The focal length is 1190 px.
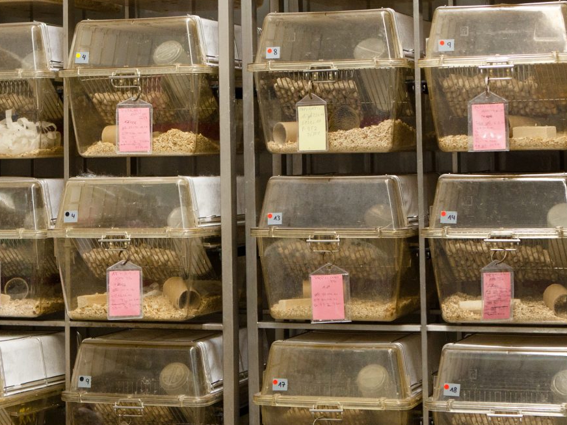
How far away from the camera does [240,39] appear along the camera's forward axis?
137 inches

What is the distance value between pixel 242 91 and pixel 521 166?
84 centimetres

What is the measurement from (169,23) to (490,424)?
1.38 meters

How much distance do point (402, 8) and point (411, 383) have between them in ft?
3.79

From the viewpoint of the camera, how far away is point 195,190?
10.6 feet

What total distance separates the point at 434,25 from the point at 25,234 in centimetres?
125

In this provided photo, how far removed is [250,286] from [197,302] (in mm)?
166

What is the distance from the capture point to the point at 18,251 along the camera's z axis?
3366 mm

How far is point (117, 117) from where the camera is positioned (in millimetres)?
3290

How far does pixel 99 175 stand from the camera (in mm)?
3635

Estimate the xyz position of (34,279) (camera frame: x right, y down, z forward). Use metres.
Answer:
(-0.70, 0.19, 3.36)

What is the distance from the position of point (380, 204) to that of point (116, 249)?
2.41ft

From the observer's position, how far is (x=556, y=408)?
2.99 meters

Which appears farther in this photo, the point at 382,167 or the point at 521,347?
the point at 382,167

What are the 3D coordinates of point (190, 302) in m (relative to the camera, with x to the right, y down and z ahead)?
(-0.25, 0.25, 3.25)

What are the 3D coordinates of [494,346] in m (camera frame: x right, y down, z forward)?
(0.54, 0.35, 3.09)

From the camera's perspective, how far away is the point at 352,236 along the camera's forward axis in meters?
3.13

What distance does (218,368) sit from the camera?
3.34 metres

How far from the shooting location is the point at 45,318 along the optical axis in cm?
349
